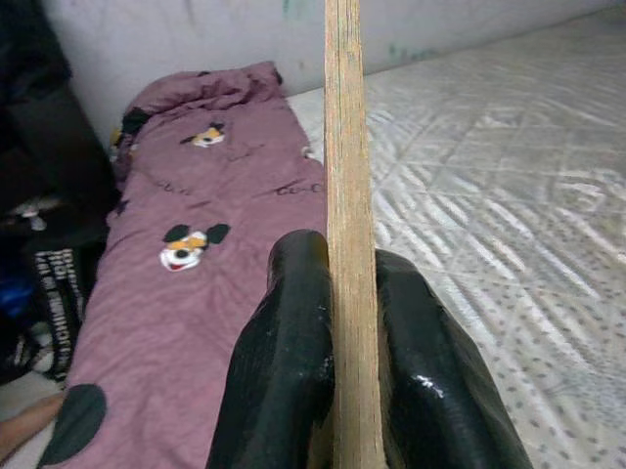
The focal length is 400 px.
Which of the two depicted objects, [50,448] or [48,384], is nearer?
[50,448]

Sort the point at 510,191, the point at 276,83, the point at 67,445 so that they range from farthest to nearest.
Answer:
the point at 276,83
the point at 510,191
the point at 67,445

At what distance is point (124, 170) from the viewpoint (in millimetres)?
1223

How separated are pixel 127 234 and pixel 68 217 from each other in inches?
13.99

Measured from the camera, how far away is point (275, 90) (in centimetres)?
117.1

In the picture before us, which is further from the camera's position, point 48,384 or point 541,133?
point 48,384

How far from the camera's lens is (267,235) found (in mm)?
670

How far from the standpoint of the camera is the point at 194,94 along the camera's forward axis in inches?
45.71

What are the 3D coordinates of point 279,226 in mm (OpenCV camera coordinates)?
(-56, -11, 683)

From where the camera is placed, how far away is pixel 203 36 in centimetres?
116.2

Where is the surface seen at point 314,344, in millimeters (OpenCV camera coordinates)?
(0, 17, 61)

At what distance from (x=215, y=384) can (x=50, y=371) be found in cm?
84.5

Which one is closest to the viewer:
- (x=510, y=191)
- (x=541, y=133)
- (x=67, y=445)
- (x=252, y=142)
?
(x=67, y=445)

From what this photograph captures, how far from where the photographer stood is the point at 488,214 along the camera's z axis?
0.639 metres

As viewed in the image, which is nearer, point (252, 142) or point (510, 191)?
point (510, 191)

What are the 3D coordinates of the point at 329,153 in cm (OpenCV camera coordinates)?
(0.4, -1.9, 9.8)

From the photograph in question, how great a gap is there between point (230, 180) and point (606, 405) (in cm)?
71.1

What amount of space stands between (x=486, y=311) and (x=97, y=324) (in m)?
0.551

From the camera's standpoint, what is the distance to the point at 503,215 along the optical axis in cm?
63.0

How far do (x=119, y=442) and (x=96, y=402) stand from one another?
78 millimetres

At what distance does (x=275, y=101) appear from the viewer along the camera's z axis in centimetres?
116.5

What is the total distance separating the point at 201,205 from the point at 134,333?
303 mm

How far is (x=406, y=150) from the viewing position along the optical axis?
0.853 meters
